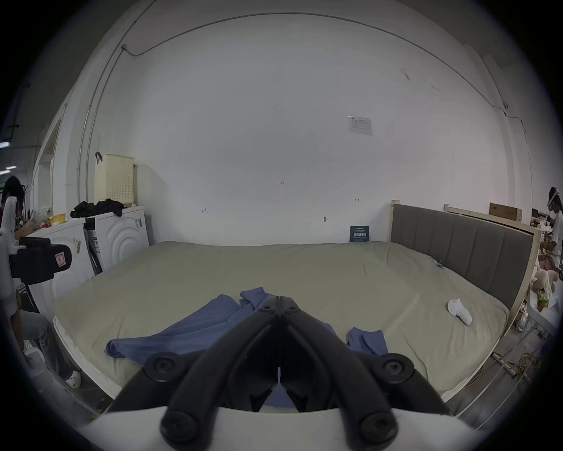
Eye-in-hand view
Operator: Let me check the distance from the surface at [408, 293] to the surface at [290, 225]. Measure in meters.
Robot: 0.942 meters
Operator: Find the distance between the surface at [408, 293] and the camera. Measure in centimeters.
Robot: 50.3 centimeters
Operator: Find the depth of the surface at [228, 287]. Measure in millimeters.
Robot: 647 millimeters
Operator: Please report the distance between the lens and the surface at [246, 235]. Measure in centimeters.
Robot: 130.9 centimeters
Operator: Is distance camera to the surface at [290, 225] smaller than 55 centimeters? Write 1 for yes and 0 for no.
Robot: 0
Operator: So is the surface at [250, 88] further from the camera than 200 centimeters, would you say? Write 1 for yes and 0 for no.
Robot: 0
